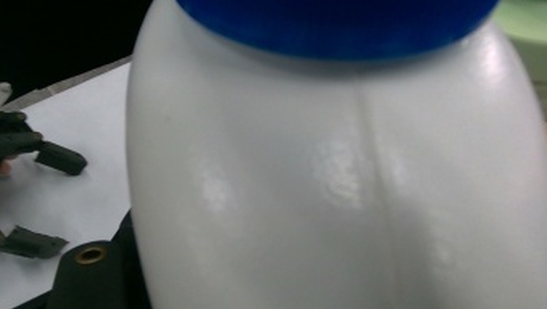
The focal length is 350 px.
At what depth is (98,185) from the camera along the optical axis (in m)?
0.31

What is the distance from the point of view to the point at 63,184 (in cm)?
31.4

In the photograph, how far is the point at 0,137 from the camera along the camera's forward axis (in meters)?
0.27

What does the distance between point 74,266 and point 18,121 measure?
0.965 feet

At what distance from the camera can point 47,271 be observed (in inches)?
10.22

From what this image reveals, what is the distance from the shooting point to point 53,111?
0.38m

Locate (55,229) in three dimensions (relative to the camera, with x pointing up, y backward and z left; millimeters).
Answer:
(-64, -283, 187)

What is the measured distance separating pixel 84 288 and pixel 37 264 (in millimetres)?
263

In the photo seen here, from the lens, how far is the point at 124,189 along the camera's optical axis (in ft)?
1.03

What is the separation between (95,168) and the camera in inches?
12.92

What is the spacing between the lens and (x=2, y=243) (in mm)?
228

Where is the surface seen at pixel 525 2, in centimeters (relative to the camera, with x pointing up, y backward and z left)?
(6.3, -15.7, -10.5)

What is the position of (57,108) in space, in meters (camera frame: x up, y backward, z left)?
(0.052, -0.381, 0.246)

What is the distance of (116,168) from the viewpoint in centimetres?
32.9
